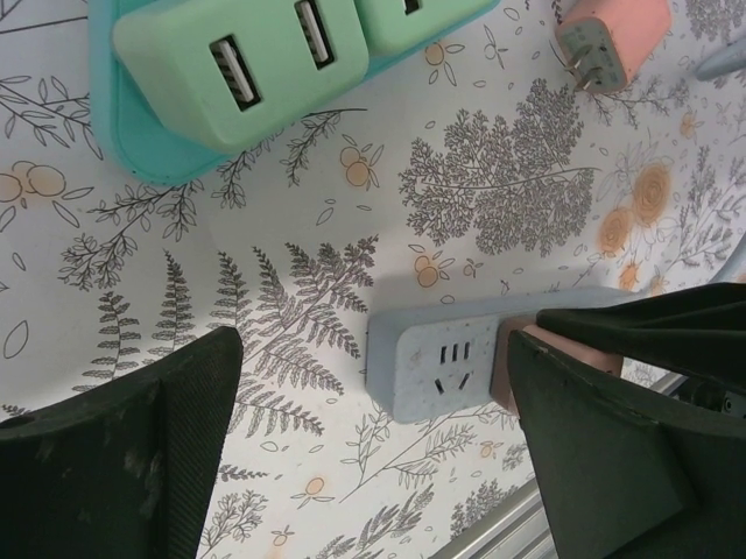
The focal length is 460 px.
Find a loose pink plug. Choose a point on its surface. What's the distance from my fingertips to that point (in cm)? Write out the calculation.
Where the fingertips would meet: at (372, 338), depth ≈ 14.9 cm
Loose pink plug: at (612, 40), depth ≈ 20.5 cm
Ahead = object depth - fingertip depth = 20.5 - 14.9 = 5.6 cm
Right of the fingertips ≈ 10.9 cm
Down from the fingertips ≈ -12.8 cm
Total distance = √(ahead² + right² + down²) = √(5.6² + 10.9² + (-12.8)²) = 17.7 cm
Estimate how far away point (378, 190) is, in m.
0.19
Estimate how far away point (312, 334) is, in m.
0.19
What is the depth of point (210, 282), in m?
0.17
